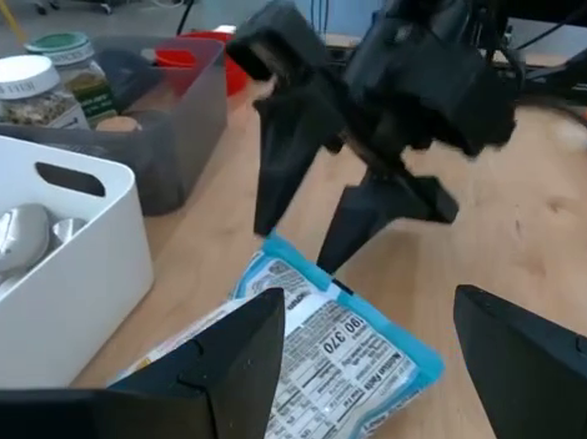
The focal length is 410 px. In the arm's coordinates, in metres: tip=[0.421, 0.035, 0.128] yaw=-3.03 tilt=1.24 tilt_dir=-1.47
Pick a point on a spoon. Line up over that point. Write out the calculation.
Spoon: pixel (13, 237)
Where the gripper would land: below the picture
Offset right in the picture ≈ -0.220 m
Offset up in the picture ≈ 0.133 m
Picture right, in the arm's axes = (cos(yaw), sin(yaw)) = (cos(-3.03), sin(-3.03)) = (-0.994, -0.111)
Picture up, in the arm's axes = (-sin(yaw), cos(yaw)) = (0.111, -0.994)
Move = offset right × picture right + offset up × picture up = -0.220 × (-0.994, -0.111) + 0.133 × (0.111, -0.994) = (0.233, -0.108) m
Goal = tip + move = (0.421, 0.035) + (0.233, -0.108) = (0.654, -0.073) m
Distance to move = √(0.233² + (-0.108)²) = 0.257 m
Lined up before the move (within 0.02 m)? 0.257 ≥ 0.02, so no
